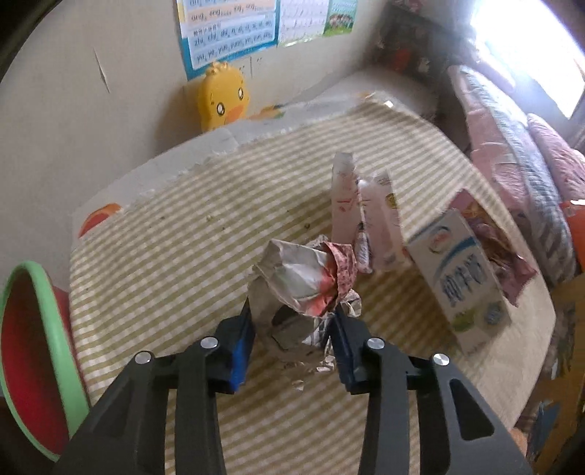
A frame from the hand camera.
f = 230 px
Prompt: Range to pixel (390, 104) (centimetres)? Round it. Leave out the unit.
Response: 28

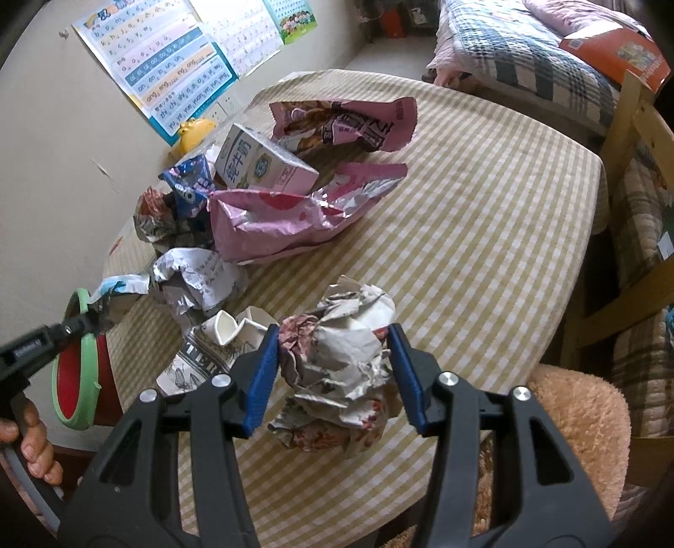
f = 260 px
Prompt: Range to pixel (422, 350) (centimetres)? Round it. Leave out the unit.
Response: 14

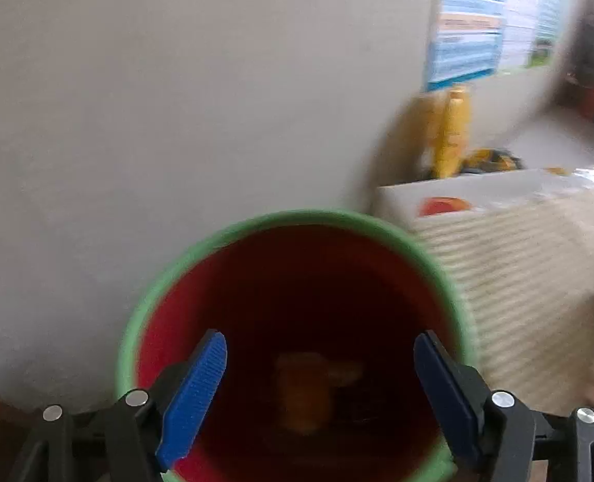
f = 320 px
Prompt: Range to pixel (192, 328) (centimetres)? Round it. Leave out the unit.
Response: 28

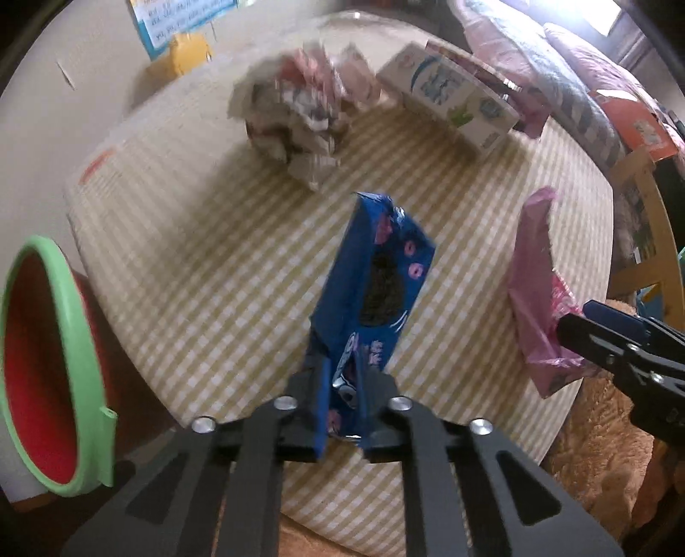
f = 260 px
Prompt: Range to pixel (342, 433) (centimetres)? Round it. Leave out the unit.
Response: 11

